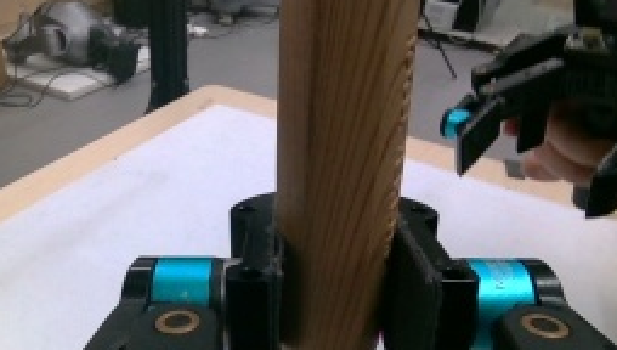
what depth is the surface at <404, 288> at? 8.7cm.
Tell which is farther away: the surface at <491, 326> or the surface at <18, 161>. The surface at <18, 161>.
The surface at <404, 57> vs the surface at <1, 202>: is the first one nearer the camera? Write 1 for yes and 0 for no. 1
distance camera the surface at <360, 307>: 9.1cm.
